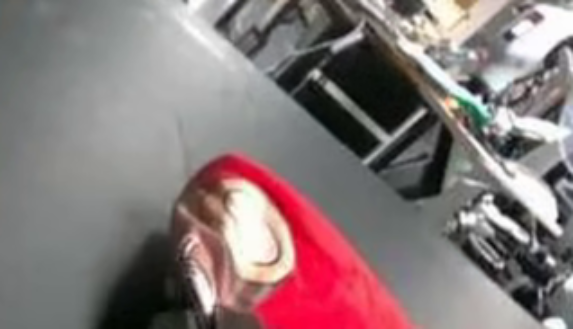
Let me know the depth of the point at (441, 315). 20.6 in
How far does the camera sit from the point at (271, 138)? 19.7 in
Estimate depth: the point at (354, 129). 166.1 in
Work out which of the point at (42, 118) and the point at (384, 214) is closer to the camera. The point at (42, 118)
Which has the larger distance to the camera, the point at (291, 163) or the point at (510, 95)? The point at (510, 95)
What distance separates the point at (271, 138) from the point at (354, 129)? 147.4 in
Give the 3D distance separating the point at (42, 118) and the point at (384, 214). 14.8 in
